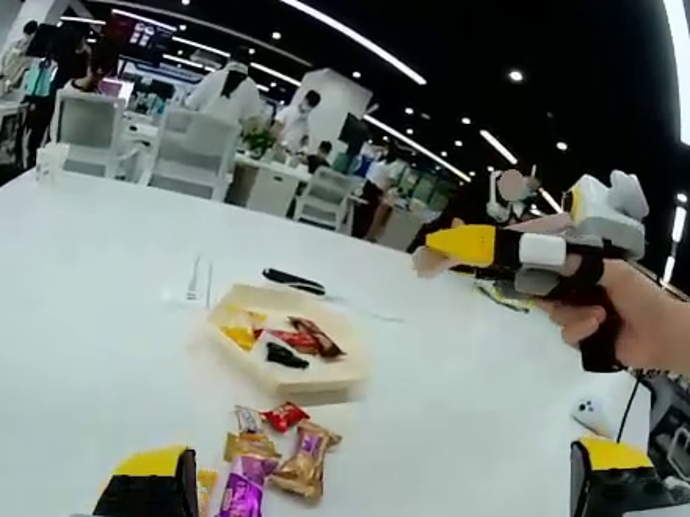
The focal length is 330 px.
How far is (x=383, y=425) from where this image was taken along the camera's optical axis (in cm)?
33.3

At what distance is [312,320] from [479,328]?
0.54m

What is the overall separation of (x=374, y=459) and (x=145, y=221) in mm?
606

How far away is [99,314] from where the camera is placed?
0.987ft

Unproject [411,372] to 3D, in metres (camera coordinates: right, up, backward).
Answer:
(0.099, -0.170, -0.471)

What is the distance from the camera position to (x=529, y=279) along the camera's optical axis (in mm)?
209

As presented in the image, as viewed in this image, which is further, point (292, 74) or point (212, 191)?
point (292, 74)

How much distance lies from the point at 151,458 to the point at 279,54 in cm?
639.3

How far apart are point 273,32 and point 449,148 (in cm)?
361.4

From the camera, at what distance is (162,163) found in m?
1.55

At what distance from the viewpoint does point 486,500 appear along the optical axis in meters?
0.25

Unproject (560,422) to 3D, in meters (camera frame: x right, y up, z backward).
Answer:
(0.404, -0.303, -0.473)

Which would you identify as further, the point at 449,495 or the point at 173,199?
the point at 173,199

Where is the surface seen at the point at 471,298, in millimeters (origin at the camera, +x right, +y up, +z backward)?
(456, -140, -1137)

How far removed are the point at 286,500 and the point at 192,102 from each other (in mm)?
2349

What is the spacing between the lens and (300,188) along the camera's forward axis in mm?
3008

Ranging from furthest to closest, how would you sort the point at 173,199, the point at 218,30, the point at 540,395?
the point at 218,30
the point at 173,199
the point at 540,395

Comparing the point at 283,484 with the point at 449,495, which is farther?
the point at 449,495

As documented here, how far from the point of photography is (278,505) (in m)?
0.20

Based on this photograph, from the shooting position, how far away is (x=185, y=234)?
621 mm

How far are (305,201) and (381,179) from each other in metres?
2.35

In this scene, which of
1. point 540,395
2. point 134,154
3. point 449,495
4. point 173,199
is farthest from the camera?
point 134,154

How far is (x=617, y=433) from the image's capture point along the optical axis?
49.0 centimetres
